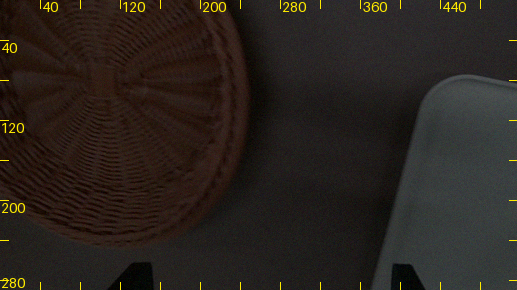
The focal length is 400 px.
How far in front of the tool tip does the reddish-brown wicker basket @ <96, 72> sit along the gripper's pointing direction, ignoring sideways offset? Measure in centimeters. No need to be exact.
approx. 22 centimeters

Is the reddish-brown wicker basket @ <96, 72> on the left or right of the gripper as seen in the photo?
left

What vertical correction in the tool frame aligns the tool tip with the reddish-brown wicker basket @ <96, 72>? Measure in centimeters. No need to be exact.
up: 8 centimeters

